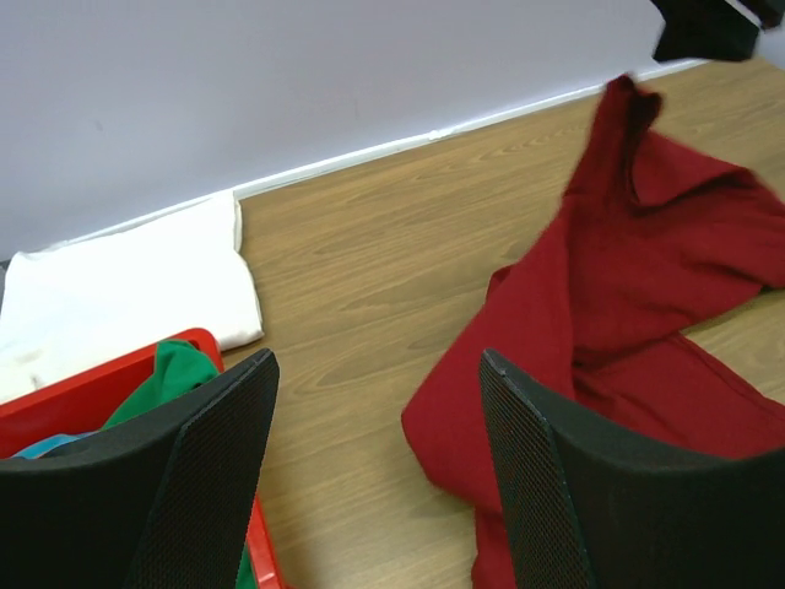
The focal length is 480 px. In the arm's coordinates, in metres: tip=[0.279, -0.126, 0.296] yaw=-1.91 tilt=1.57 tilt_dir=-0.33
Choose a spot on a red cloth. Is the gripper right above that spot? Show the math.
Red cloth: pixel (664, 238)
Where the gripper would land: (420, 558)
Gap right in the picture ≈ 0.256 m
Gap up in the picture ≈ 0.274 m
Picture right, in the arm's axes = (cos(yaw), sin(yaw)) = (cos(-1.91), sin(-1.91)) = (-0.333, -0.943)
Picture up, in the arm's axes = (-sin(yaw), cos(yaw)) = (0.943, -0.333)
Move = gap right * picture right + gap up * picture up = 0.256 * (-0.333, -0.943) + 0.274 * (0.943, -0.333) = (0.173, -0.333) m
New position = tip + move = (0.279, -0.126) + (0.173, -0.333) = (0.452, -0.459) m
Distance to move = sqrt(0.173^2 + (-0.333)^2) = 0.375 m
Lined up (within 0.02 m)? 0.375 >= 0.02, so no
